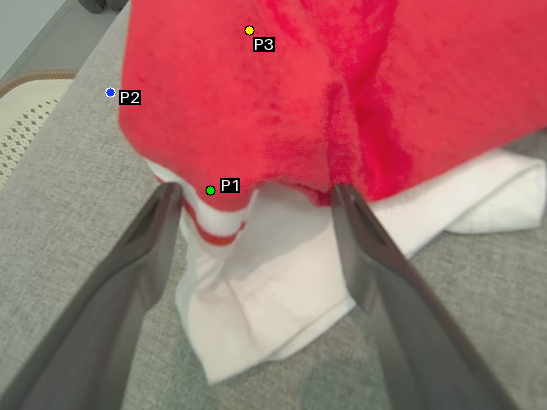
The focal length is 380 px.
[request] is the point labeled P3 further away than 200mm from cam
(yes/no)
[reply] no
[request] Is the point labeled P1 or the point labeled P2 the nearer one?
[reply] point labeled P1
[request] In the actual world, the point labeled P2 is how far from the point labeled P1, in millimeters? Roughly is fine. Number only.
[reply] 128
